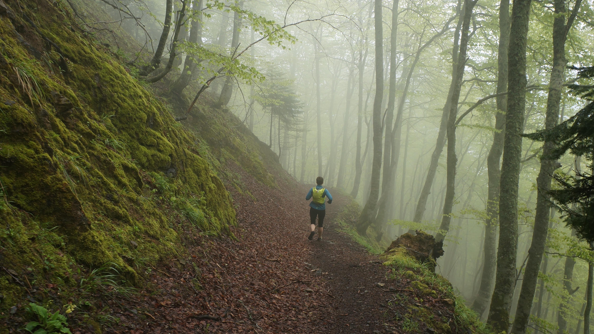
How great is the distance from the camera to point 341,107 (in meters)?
48.9

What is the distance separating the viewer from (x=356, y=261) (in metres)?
6.96

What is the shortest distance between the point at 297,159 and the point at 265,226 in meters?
44.4

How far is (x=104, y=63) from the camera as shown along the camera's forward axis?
5750 millimetres

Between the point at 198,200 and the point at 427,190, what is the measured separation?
11.8 metres

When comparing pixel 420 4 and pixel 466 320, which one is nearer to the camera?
pixel 466 320

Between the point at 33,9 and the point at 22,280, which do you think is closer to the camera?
the point at 22,280

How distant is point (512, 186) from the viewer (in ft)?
21.3

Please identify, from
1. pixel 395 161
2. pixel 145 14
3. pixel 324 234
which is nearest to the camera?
pixel 324 234

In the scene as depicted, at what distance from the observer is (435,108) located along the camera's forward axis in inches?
881

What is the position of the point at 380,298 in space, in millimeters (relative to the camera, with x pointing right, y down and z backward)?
(1504, 2356, -4964)

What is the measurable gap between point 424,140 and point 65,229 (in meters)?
38.9

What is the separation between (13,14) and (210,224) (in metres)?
4.65

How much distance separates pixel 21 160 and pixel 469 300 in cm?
2619

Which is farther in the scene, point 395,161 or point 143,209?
point 395,161

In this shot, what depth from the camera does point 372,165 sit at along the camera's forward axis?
41.3ft

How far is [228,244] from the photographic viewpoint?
6175mm

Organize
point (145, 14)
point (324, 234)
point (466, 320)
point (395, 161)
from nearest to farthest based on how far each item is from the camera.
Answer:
point (466, 320) < point (324, 234) < point (395, 161) < point (145, 14)

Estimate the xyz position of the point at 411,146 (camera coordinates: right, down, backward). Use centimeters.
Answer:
(1561, -275, -3773)

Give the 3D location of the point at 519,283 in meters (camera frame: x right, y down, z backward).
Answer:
(19.96, 10.48, -24.69)

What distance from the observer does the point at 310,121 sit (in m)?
42.9

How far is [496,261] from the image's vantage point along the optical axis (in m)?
6.60

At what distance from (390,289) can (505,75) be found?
904 centimetres
